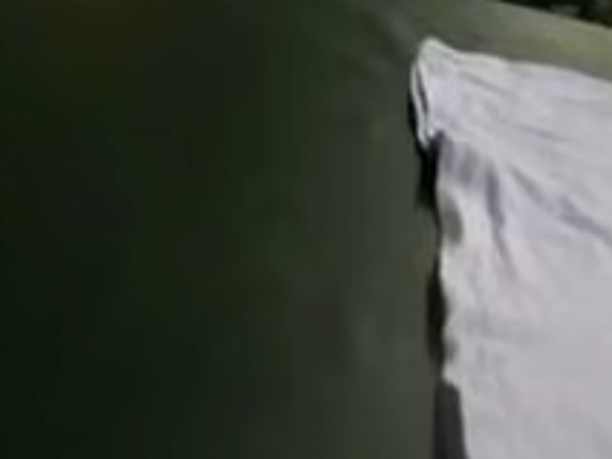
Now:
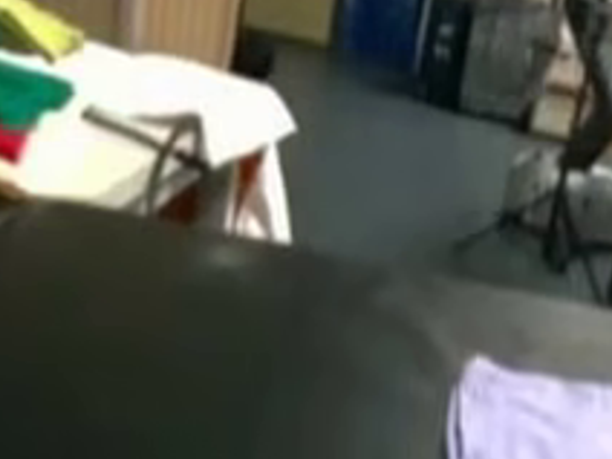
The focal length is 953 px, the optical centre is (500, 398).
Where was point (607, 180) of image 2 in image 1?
out of view
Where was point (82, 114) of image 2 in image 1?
out of view
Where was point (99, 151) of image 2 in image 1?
out of view
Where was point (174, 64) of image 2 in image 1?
out of view
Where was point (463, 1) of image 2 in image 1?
out of view
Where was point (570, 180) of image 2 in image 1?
out of view
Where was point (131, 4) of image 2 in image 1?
out of view
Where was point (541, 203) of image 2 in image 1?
out of view
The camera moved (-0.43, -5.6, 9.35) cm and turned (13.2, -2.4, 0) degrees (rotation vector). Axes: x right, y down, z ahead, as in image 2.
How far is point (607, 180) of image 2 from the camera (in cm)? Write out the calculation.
In image 1: out of view, so can't triangulate
Estimated depth ≈ 369.7 cm
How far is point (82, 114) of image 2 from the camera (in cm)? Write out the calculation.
In image 1: out of view, so can't triangulate
Estimated depth ≈ 78.6 cm
